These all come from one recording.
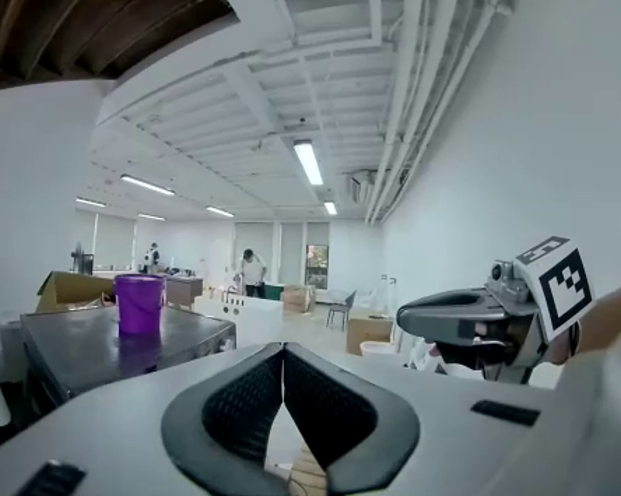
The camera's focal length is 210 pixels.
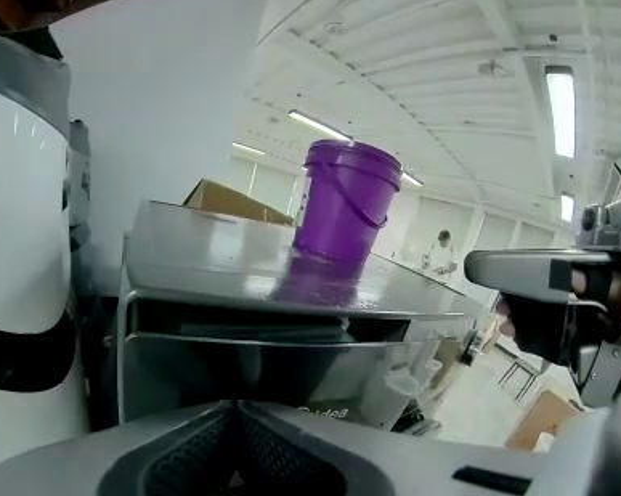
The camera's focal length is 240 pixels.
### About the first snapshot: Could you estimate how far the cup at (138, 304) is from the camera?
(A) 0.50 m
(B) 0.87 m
(A)

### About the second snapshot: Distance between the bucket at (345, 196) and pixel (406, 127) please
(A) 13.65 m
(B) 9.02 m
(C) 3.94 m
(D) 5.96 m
(C)

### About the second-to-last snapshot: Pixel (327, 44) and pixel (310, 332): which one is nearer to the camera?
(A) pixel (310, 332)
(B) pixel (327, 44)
(B)

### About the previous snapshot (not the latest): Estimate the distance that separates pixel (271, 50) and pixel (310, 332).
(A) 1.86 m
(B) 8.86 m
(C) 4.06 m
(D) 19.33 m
(C)

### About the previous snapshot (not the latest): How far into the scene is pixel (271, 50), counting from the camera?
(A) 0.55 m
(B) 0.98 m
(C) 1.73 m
(B)

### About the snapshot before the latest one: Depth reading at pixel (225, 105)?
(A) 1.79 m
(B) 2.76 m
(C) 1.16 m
(A)

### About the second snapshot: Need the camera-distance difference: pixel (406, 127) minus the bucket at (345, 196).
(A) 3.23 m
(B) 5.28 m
(A)

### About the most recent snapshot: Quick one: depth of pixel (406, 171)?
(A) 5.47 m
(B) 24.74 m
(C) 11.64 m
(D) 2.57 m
(A)

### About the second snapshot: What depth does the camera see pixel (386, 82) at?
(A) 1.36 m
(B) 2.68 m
(B)

